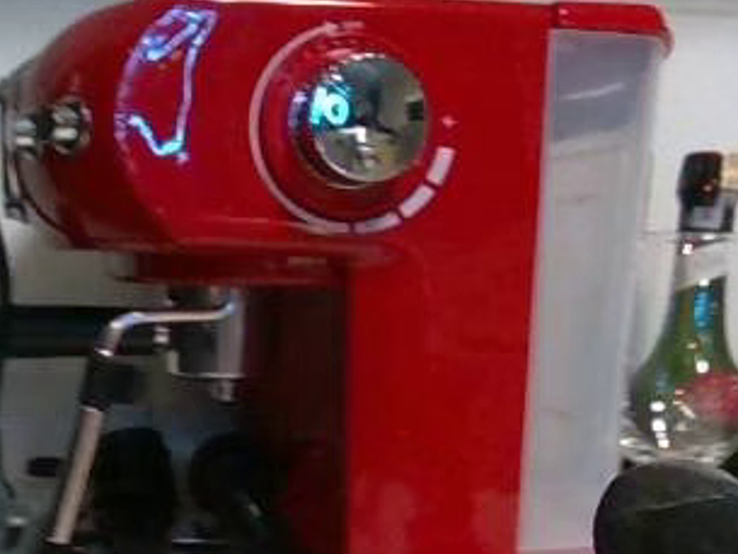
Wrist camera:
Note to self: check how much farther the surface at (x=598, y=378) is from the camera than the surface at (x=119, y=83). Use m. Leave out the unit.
0.070
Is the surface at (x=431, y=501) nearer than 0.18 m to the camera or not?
no
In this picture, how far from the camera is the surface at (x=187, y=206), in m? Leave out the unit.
0.341
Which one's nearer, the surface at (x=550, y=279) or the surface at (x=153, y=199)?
surface at (x=153, y=199)
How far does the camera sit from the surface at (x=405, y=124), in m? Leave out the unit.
0.355
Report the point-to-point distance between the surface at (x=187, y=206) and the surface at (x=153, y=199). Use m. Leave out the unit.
0.012
